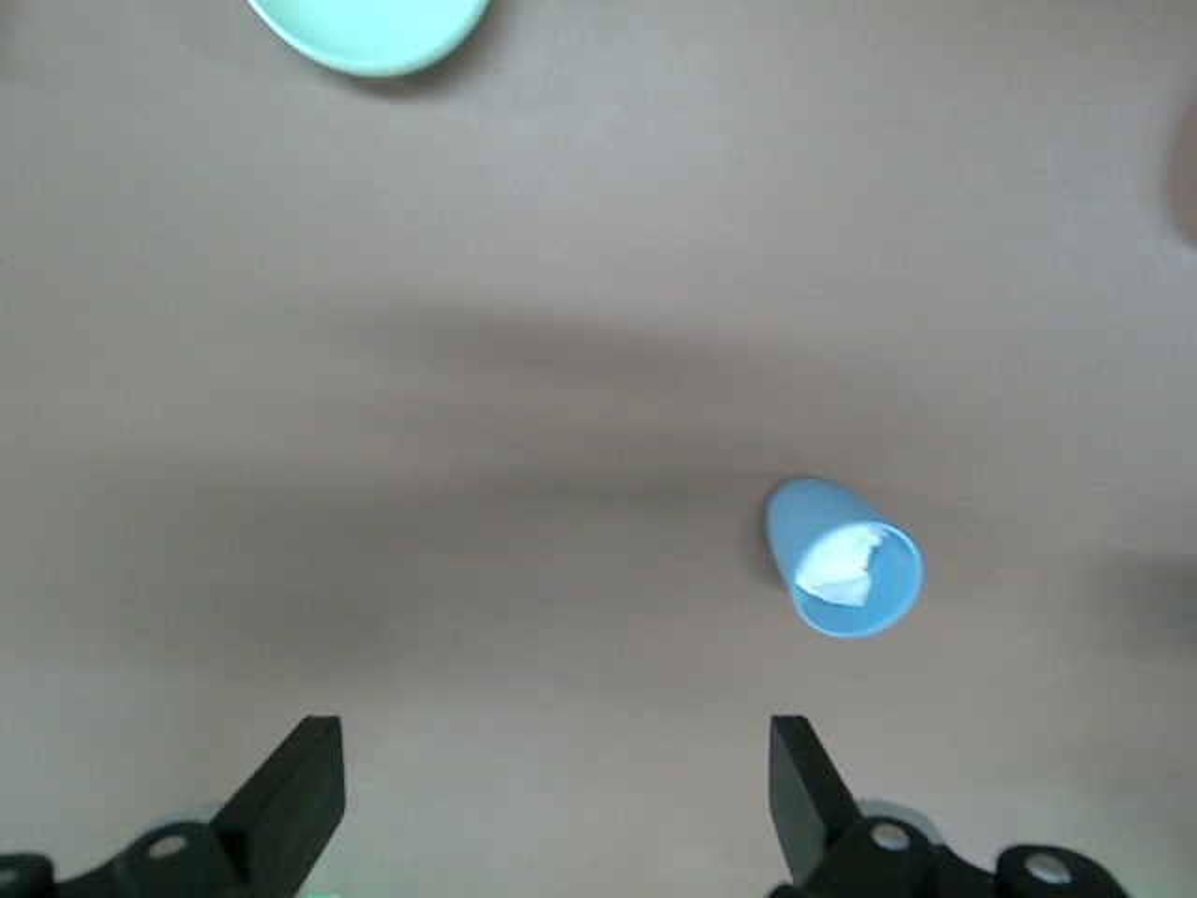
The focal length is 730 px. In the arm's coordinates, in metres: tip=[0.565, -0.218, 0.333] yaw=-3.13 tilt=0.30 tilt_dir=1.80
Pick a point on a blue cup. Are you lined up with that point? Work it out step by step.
Blue cup: pixel (863, 597)
Spot straight below the gripper: (553, 361)
Offset right in the picture ≈ 0.196 m
Offset up in the picture ≈ -0.146 m
Picture right, in the arm's axes = (cos(yaw), sin(yaw)) = (cos(-3.13), sin(-3.13)) = (-1.000, -0.012)
Picture up, in the arm's axes = (-sin(yaw), cos(yaw)) = (0.012, -1.000)
Move = offset right × picture right + offset up × picture up = 0.196 × (-1.000, -0.012) + (-0.146) × (0.012, -1.000) = (-0.198, 0.144) m
Goal = tip + move = (0.565, -0.218) + (-0.198, 0.144) = (0.367, -0.074) m
Distance to move = √((-0.198)² + 0.144²) = 0.245 m
Lined up (within 0.02 m)? 0.245 ≥ 0.02, so no
